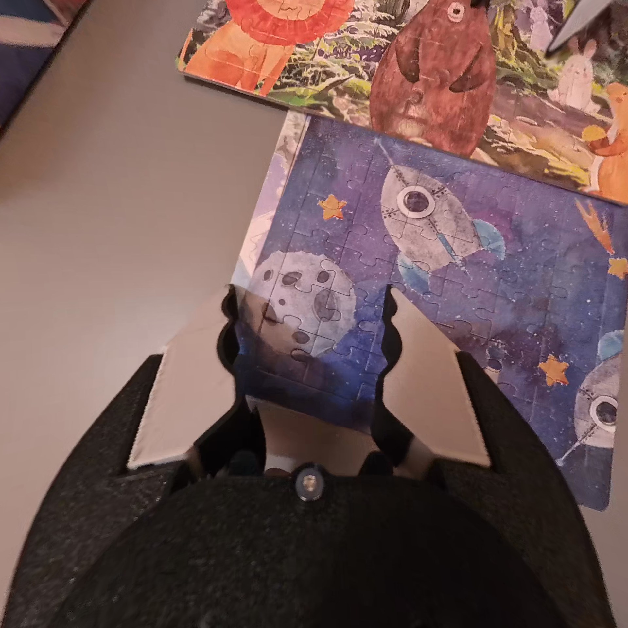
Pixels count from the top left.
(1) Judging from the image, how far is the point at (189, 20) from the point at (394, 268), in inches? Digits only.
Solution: 8.8
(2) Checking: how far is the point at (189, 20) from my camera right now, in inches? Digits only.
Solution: 7.2
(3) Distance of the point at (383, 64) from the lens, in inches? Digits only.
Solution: 7.1
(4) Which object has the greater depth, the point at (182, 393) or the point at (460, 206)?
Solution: point at (460, 206)
